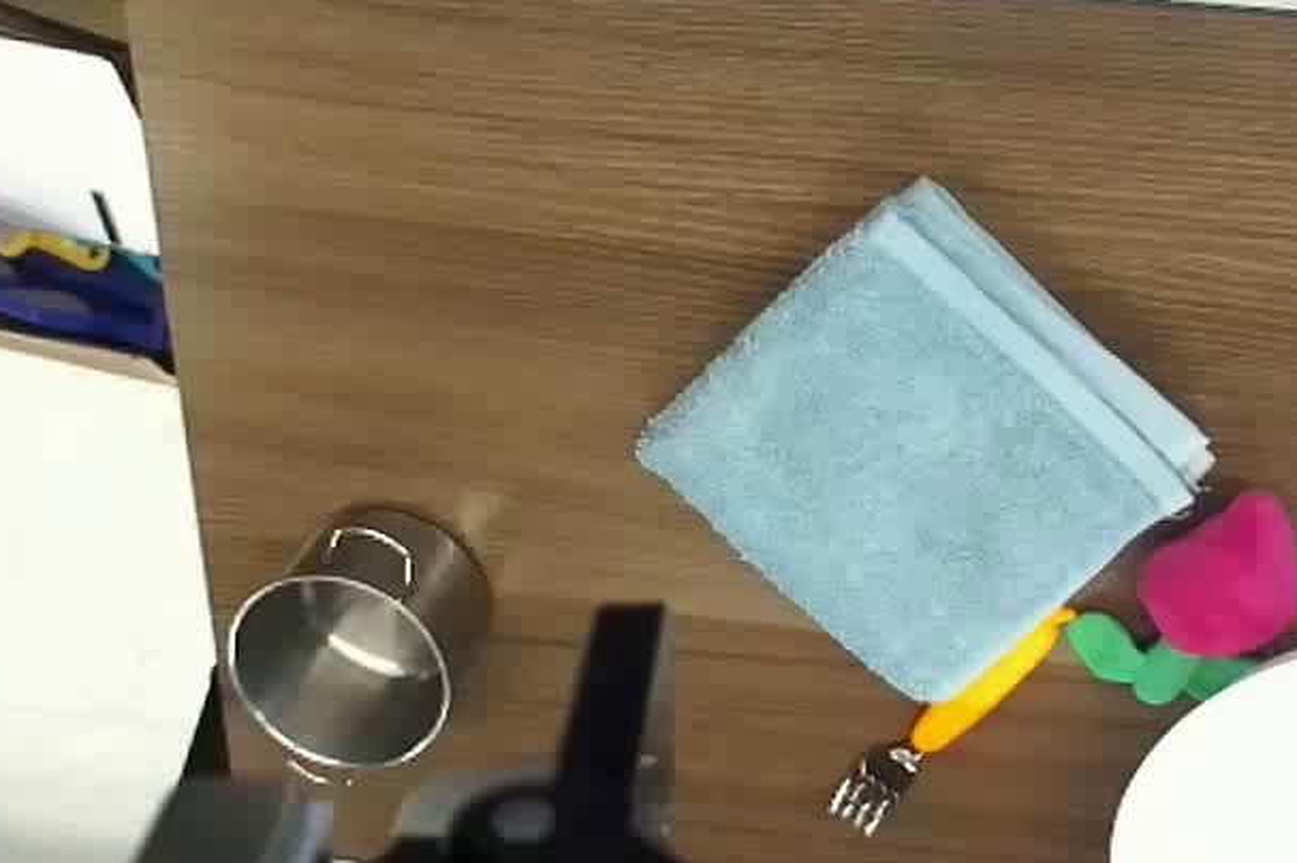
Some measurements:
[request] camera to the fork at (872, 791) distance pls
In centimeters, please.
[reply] roughly 72.3 cm
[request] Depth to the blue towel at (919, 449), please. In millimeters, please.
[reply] roughly 616 mm
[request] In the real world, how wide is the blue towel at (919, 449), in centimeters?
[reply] roughly 16.8 cm
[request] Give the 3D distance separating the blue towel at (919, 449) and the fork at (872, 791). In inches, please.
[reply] roughly 7.4 in
